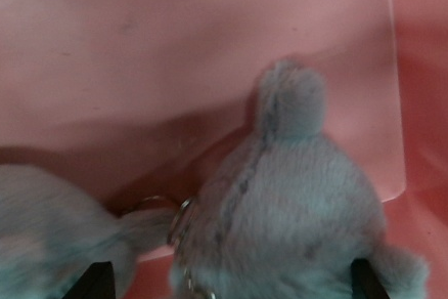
How far does the small grey plush toy near (271, 235) sit to either side of the jaws?
Answer: right 16 mm
Tell me the up/down offset of the small grey plush toy near (271, 235) relative to the end effector's line of sight in the wrist image.
Answer: up 21 mm
